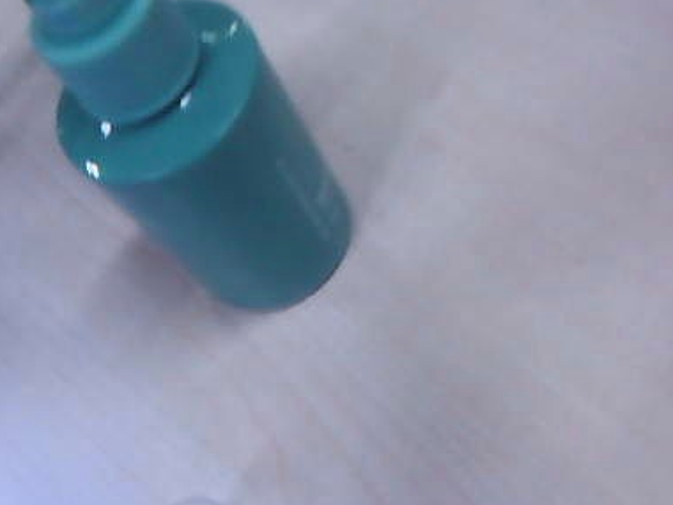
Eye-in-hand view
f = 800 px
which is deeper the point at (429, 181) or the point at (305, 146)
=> The point at (429, 181)
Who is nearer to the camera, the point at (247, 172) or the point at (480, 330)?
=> The point at (247, 172)
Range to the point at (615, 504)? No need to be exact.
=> 17 centimetres
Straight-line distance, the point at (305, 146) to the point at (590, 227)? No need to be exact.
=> 7 centimetres
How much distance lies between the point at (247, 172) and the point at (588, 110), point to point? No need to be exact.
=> 10 centimetres
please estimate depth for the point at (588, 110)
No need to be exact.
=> 22 centimetres
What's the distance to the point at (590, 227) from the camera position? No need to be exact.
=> 20 centimetres
